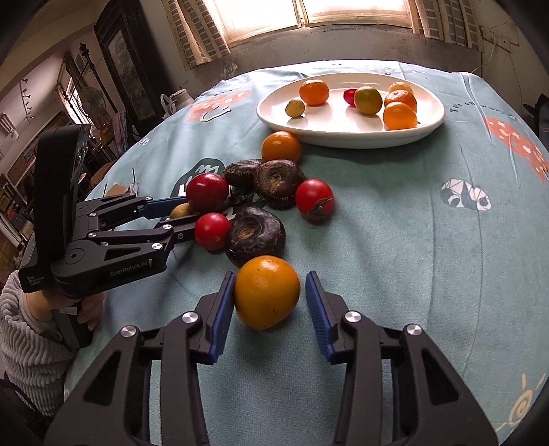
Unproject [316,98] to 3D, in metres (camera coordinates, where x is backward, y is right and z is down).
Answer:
(-0.266, 0.065, -0.186)

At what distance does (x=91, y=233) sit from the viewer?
0.354 feet

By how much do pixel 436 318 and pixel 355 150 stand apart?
0.169m

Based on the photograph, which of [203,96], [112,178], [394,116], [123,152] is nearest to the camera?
[394,116]

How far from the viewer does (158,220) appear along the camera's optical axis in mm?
211

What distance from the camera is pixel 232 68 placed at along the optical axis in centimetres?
100.3

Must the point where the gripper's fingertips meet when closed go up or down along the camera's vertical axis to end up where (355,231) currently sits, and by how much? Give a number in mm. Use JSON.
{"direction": "up", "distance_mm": 31}

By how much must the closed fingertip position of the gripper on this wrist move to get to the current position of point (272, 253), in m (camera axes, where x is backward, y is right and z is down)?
(-0.006, 0.000, -0.018)

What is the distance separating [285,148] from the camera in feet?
0.602

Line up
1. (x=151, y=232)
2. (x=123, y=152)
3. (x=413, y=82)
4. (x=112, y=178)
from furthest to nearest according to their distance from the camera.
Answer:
(x=123, y=152)
(x=112, y=178)
(x=413, y=82)
(x=151, y=232)

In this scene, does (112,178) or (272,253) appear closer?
(272,253)

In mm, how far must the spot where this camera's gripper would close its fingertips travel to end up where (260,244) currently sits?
26

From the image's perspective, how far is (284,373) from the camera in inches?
3.78

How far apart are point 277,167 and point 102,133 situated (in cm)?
301.5

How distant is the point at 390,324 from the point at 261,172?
5.80 inches

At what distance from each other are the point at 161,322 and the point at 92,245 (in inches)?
3.08

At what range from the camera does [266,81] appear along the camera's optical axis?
0.427m

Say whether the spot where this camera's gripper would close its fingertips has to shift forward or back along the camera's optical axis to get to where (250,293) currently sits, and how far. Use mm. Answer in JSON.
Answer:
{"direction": "back", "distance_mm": 27}

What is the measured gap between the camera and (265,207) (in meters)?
0.181

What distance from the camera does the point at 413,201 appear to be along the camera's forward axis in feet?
0.455

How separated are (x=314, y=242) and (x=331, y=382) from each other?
9.4 centimetres

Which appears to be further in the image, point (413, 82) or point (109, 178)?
point (109, 178)

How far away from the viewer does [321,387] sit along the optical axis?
0.278 ft

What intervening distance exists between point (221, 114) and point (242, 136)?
0.398 feet

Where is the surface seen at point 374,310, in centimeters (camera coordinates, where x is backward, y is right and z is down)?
(-10.3, 5.8, 4.9)

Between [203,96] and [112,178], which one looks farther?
[203,96]

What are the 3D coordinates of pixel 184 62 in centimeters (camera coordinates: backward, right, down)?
(-95.7, -55.3, -102.5)
